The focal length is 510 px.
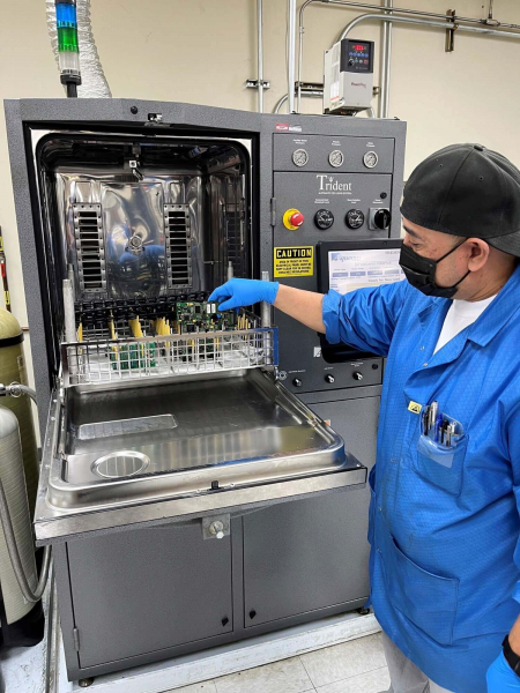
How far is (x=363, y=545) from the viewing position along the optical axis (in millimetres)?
1912

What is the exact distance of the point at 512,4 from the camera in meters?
3.32

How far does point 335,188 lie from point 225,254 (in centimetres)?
44

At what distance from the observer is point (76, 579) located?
156cm

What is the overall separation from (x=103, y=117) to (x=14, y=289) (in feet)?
5.92

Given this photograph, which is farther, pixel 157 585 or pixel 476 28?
pixel 476 28

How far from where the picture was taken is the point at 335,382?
1767 millimetres

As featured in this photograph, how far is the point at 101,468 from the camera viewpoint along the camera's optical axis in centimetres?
105

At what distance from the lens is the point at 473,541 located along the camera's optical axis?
1042 mm

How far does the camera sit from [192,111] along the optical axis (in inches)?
51.6

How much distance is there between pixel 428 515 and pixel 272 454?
0.36 m

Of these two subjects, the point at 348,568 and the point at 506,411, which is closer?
the point at 506,411

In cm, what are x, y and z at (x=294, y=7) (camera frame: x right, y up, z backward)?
(11, 105, -156)

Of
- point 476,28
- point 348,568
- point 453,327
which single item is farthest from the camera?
point 476,28

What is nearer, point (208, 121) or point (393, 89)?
point (208, 121)

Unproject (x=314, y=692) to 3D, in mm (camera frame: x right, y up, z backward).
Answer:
(189, -1192, -1743)

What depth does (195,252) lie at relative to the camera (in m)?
1.83

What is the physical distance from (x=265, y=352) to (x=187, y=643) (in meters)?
1.11

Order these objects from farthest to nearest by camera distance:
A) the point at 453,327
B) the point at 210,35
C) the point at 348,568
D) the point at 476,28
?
the point at 476,28 > the point at 210,35 > the point at 348,568 > the point at 453,327

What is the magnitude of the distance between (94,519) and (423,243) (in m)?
0.84

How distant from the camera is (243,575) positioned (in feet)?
5.73

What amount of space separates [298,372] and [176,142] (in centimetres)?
81

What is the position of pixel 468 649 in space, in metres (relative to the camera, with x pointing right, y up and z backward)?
(0.46, -0.66, -1.11)
